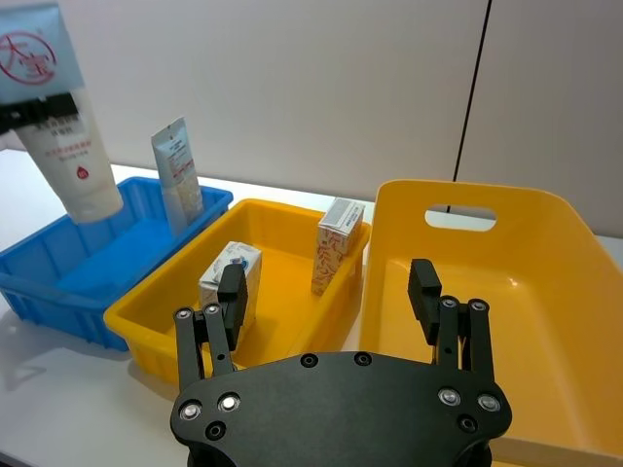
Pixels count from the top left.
the point at x=400, y=280 observed depth: 45.4 centimetres
distance camera to the point at x=232, y=390: 11.2 centimetres
camera range to the point at x=268, y=151: 60.6 centimetres
depth reading for the point at x=56, y=315: 38.4 centimetres
camera distance the point at x=286, y=15 minus the point at x=557, y=235: 9.2 centimetres
